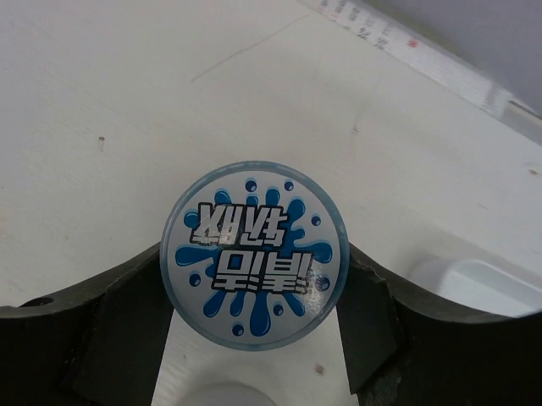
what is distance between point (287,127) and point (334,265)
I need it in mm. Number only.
144
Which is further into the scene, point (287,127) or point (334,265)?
point (287,127)
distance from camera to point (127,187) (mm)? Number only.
219
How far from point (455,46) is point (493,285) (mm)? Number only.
183
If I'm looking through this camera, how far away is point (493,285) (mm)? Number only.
214
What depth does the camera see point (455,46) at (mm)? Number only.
258
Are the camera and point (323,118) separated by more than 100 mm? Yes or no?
yes
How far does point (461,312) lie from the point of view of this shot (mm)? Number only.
71
